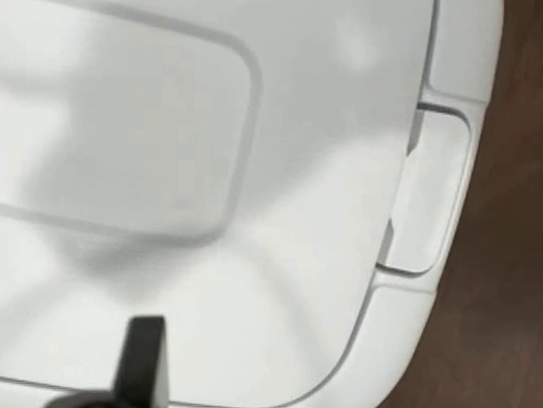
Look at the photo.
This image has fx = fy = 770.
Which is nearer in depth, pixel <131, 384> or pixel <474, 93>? pixel <131, 384>
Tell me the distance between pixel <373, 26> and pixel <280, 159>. approximately 3.1in
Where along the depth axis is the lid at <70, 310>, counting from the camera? approximately 14.5in
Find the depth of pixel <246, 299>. approximately 15.1in
